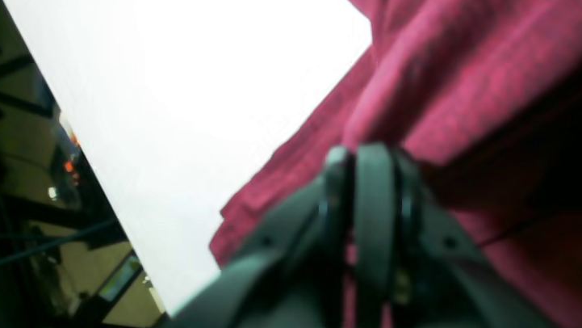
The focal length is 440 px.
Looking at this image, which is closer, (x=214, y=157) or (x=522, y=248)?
(x=522, y=248)

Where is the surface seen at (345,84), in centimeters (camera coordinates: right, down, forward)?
(2.8, -4.0, 22.4)

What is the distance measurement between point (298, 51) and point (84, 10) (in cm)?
28.3

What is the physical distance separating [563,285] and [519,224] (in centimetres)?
3.0

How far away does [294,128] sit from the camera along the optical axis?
265 mm

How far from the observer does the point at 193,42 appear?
330 mm

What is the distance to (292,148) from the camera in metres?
0.26

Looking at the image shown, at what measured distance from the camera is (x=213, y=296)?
0.07 meters

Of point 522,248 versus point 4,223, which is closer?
point 522,248

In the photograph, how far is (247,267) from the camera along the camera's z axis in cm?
8.0

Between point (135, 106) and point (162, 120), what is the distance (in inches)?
1.78

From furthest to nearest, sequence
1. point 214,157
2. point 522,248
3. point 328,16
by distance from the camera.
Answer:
point 214,157 → point 328,16 → point 522,248

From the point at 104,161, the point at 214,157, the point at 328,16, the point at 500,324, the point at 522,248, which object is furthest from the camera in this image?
the point at 104,161

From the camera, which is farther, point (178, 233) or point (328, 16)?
point (178, 233)

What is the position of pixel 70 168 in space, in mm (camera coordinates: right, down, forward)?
(-463, 14, 1026)

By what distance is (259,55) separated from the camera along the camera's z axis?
281 millimetres

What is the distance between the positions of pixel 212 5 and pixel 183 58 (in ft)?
0.17

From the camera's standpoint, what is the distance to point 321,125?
23.7cm

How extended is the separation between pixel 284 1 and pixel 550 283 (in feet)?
0.66

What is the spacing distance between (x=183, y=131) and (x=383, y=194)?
10.99 inches

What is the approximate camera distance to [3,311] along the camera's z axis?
0.50 metres

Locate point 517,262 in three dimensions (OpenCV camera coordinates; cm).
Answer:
(9.3, 4.0, 16.5)

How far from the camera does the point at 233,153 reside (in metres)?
0.32
